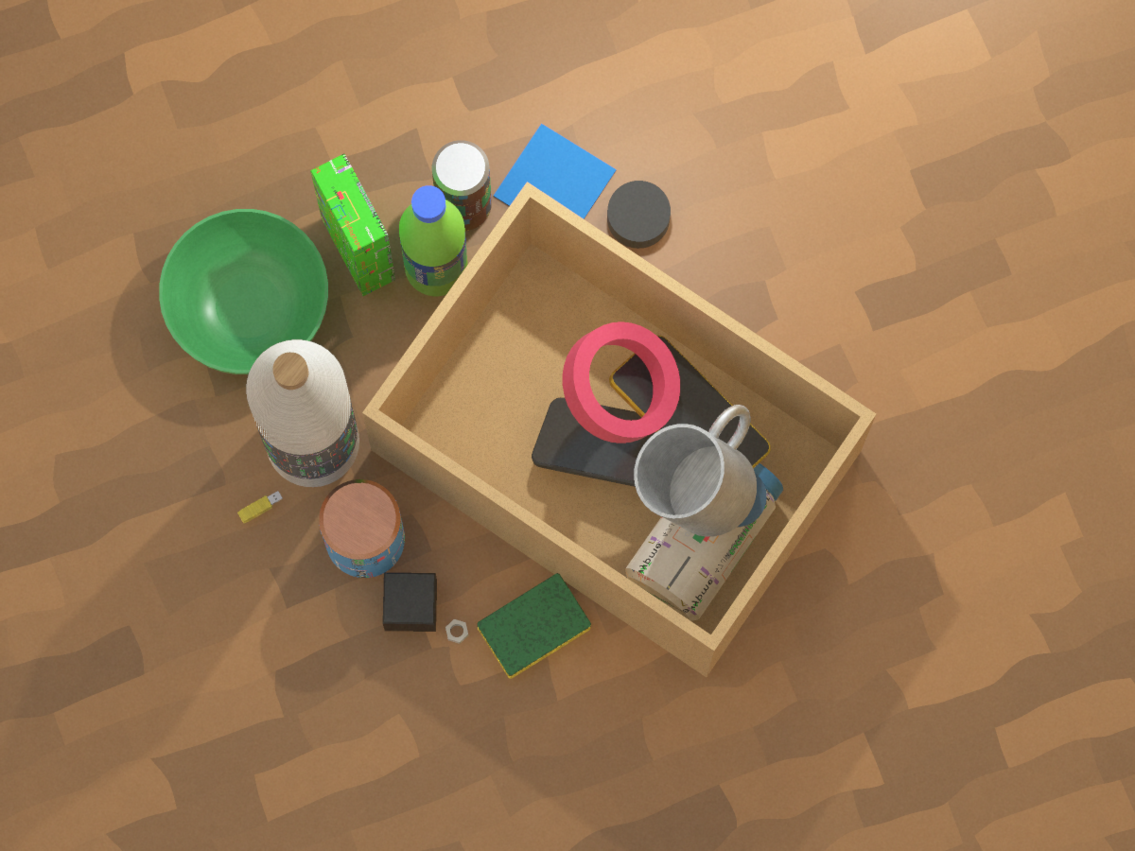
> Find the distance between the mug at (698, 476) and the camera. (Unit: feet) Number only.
11.1
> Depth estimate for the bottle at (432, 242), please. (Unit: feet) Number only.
11.1
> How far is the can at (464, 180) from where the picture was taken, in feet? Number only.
11.3
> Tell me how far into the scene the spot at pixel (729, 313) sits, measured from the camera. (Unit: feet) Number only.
11.7
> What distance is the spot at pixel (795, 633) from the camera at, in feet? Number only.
11.4
